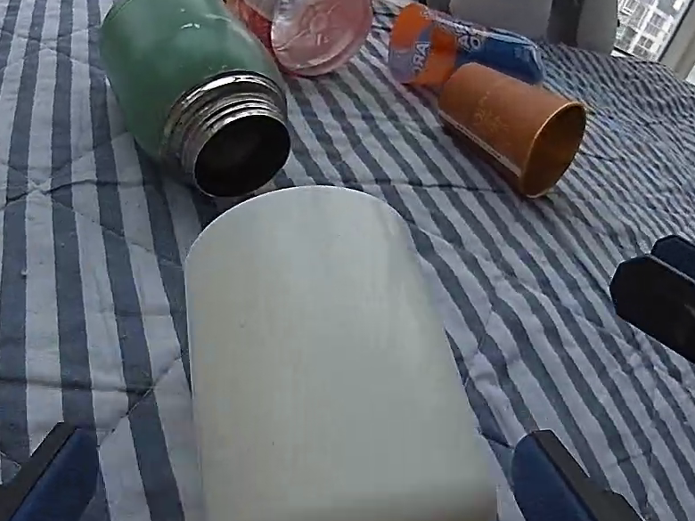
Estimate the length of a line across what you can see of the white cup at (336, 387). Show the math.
Actual span ≈ 6.1 cm
Edge pixels: (192, 408), (457, 370)
Span in pixels = sqrt((457 - 192)^2 + (408 - 370)^2) = 268 px
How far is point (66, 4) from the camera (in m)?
0.363
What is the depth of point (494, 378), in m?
0.216
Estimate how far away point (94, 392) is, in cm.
16.4
